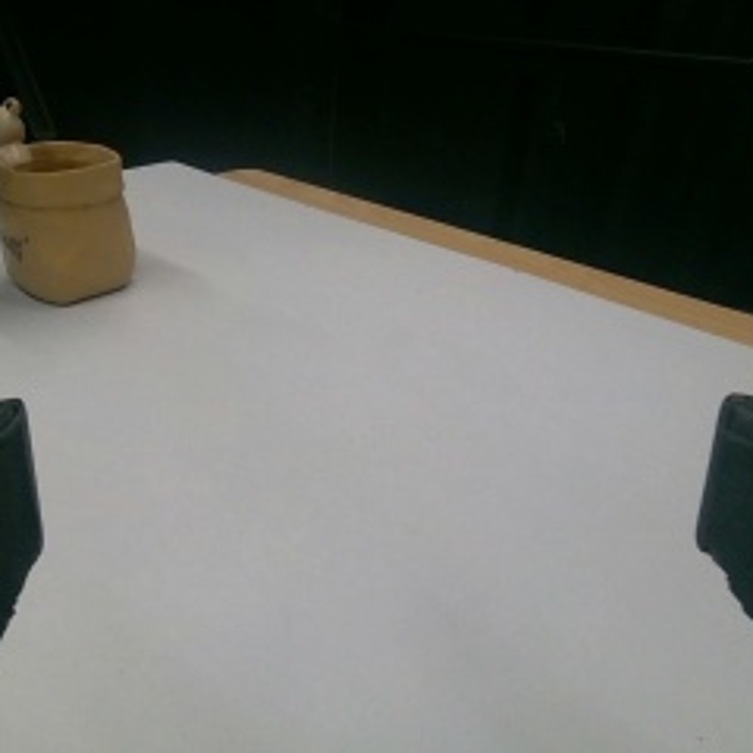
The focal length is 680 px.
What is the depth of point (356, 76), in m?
1.542
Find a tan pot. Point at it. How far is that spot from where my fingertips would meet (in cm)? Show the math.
Where the fingertips would meet: pixel (360, 415), depth ≈ 11.2 cm
Tan pot: pixel (64, 224), depth ≈ 37.7 cm
Forward = object depth - fingertip depth = 37.7 - 11.2 = 26.5 cm
Right of the fingertips ≈ -14.3 cm
Down from the fingertips ≈ -9.1 cm
Straight-line distance = √(forward² + right² + down²) = √(26.5² + (-14.3)² + (-9.1)²) = 31.5 cm
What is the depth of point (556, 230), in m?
1.738
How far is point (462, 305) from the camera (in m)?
0.414
